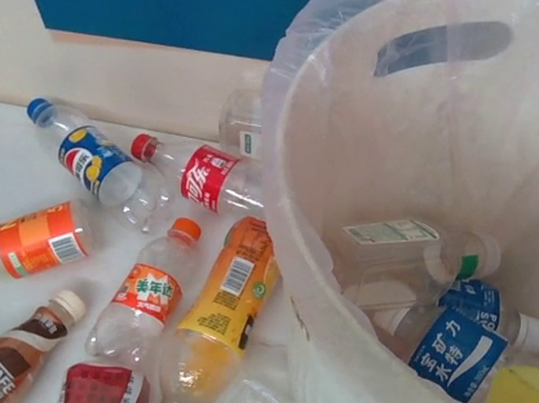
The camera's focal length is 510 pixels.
Input: Which way, leftward or rightward in the camera's view, must the blue-labelled bottle seen at 462,349 be slid to knock into the plastic bottles seen at 146,297?
Output: leftward
Input: An arrow drawn on the photo from the plastic bottles seen at 146,297 to the blue-labelled bottle seen at 462,349 points which way horizontally, left or right?
Output: right
